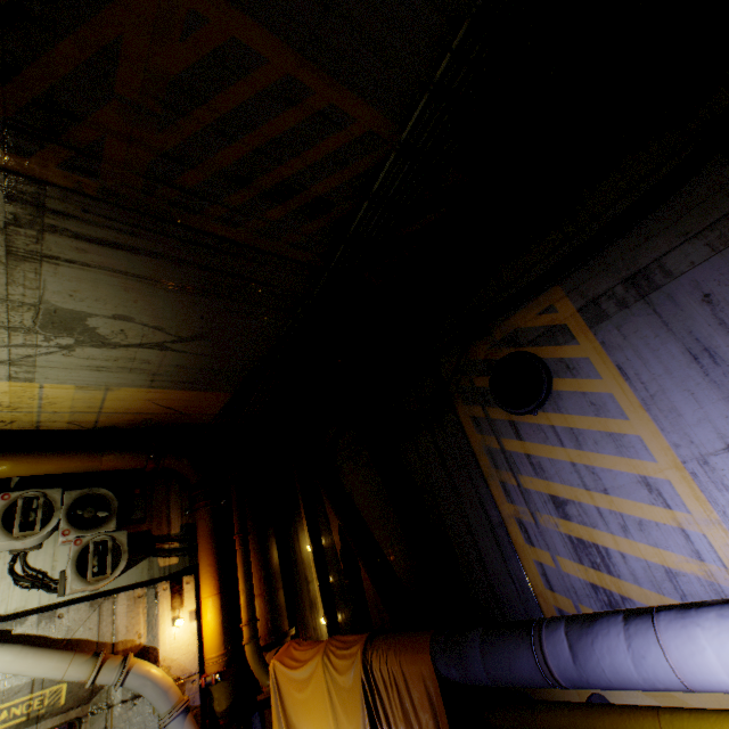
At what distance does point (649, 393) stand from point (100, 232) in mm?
6058

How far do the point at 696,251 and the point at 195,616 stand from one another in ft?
30.3

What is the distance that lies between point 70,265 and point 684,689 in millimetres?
6775

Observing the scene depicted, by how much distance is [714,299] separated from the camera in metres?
3.43

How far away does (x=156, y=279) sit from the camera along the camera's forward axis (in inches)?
186

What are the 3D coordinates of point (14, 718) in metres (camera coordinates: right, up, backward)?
(-5.13, -5.18, -5.34)

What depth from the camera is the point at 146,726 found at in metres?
5.82

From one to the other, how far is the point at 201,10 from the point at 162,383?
18.4 feet

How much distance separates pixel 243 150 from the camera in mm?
3658

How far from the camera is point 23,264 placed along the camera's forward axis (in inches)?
159

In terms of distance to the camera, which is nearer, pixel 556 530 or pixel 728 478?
pixel 728 478

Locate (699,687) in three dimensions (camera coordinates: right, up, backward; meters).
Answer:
(2.25, -2.16, -2.44)

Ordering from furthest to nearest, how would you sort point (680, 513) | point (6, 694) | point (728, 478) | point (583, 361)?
point (6, 694), point (583, 361), point (680, 513), point (728, 478)

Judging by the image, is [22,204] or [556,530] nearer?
[22,204]

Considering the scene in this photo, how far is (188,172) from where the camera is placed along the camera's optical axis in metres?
3.69

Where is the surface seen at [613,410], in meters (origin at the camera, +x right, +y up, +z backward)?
(2.71, -0.50, -3.96)

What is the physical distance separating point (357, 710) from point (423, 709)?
3.98 feet

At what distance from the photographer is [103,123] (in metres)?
3.15

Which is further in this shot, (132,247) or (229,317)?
(229,317)

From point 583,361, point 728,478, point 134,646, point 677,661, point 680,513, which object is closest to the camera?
point 677,661

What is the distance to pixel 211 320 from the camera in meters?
5.67

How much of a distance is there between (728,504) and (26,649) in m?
8.89

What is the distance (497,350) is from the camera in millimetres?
5086
